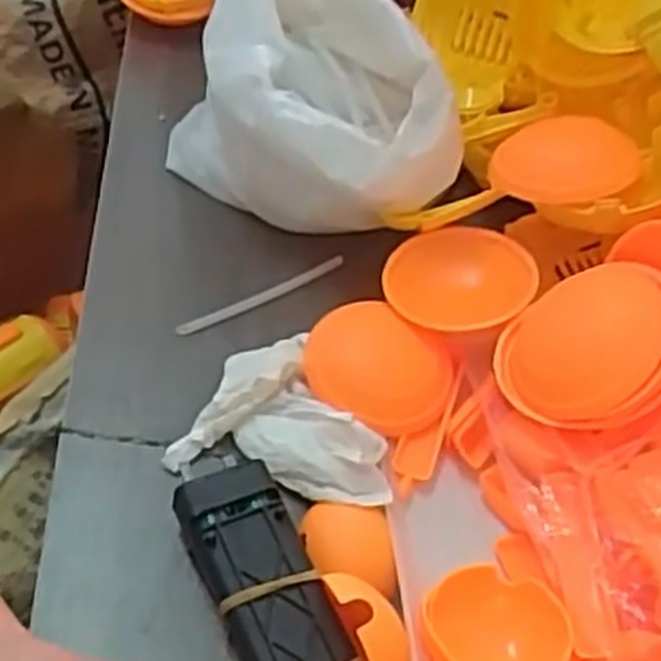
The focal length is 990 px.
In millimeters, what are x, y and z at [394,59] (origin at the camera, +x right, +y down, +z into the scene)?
(24, -103, 393)

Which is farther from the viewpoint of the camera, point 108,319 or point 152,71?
point 152,71

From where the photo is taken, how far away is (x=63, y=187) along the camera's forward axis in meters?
0.788

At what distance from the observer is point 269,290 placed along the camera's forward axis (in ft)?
1.290

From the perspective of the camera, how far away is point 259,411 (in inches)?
13.69

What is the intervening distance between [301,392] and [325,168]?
0.081 m

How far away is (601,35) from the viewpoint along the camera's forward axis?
15.25 inches

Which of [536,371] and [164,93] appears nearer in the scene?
[536,371]

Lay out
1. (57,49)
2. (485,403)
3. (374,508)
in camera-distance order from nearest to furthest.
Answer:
(374,508) < (485,403) < (57,49)

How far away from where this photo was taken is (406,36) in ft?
1.265

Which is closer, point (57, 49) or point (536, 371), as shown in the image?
point (536, 371)

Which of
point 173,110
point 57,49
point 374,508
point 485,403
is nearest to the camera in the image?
point 374,508

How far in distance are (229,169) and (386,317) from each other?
10.0 cm

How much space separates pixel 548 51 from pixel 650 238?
100mm

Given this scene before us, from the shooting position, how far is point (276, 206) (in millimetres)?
408

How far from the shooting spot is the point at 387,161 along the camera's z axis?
363 millimetres

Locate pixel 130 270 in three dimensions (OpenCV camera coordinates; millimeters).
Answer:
(-83, -25, 412)

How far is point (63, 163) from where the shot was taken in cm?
76.9

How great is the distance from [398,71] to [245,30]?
0.215ft

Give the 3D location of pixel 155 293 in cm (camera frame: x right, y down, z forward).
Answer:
(-7.1, -1.5, 40.1)

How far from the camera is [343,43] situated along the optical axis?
42.5 centimetres

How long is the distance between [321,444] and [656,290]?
0.392 ft

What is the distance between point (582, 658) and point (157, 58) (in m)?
0.337
